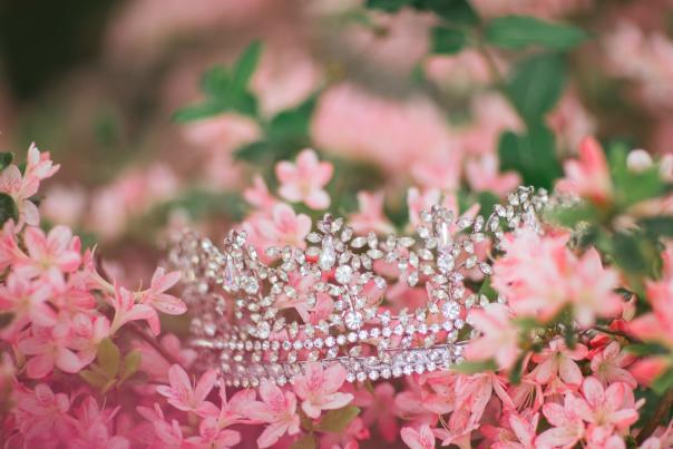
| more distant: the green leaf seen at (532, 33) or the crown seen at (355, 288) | green leaf |
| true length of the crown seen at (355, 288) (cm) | 14.9 |
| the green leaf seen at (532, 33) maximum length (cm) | 5.0 |
